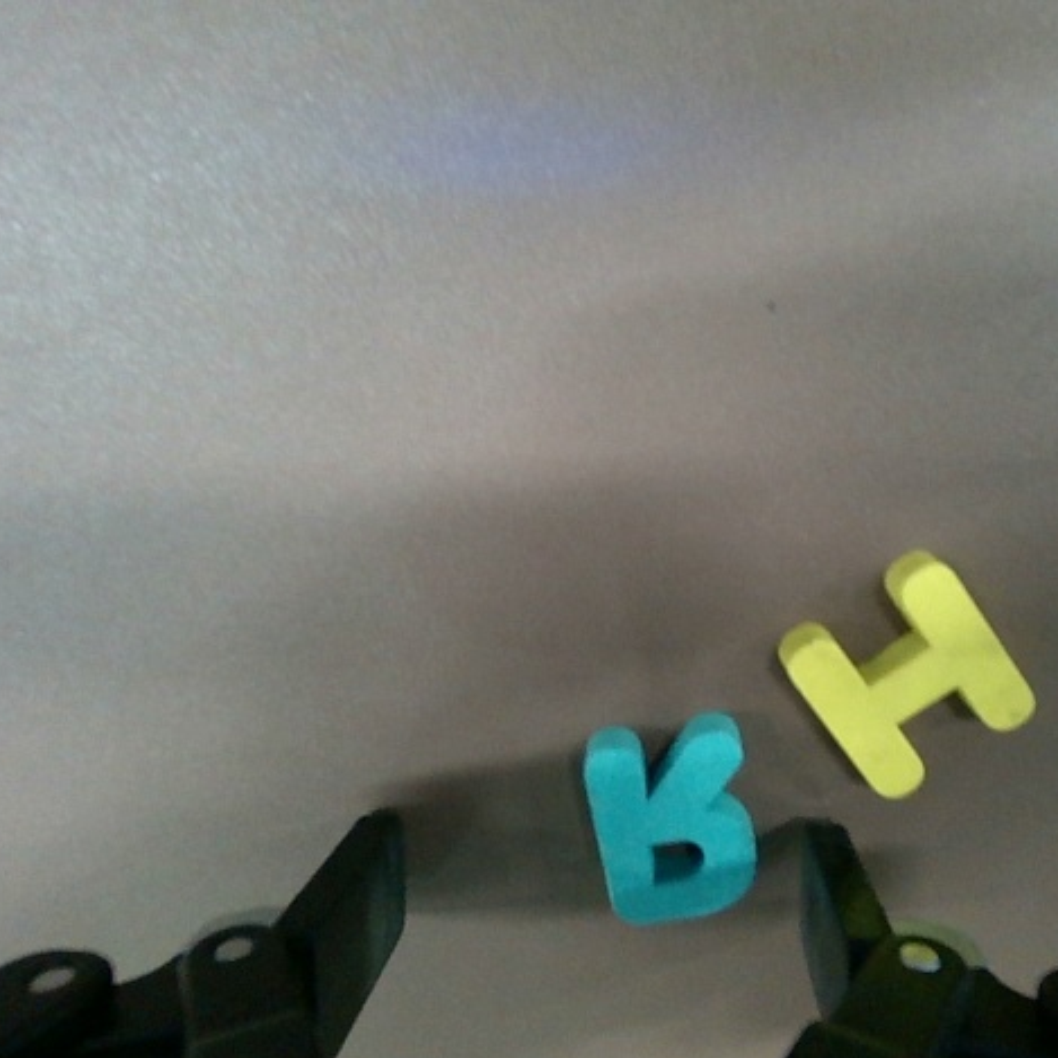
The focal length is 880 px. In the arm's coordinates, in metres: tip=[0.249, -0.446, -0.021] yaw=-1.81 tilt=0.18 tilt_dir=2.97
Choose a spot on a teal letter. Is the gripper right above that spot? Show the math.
Teal letter: pixel (677, 840)
Spot straight below the gripper: (601, 881)
Offset right in the image ≈ 0.013 m
Offset up in the image ≈ 0.021 m
Image right, in the arm's axes = (cos(yaw), sin(yaw)) = (cos(-1.81), sin(-1.81)) = (-0.237, -0.972)
Image up, in the arm's axes = (-sin(yaw), cos(yaw)) = (0.972, -0.237)
Move = offset right · image right + offset up · image up = 0.013 · (-0.237, -0.972) + 0.021 · (0.972, -0.237) = (0.017, -0.018) m
Goal = tip + move = (0.249, -0.446) + (0.017, -0.018) = (0.266, -0.464) m
Length of the move = √(0.017² + (-0.018)²) = 0.025 m
Lined up (within 0.02 m)? 0.025 ≥ 0.02, so no
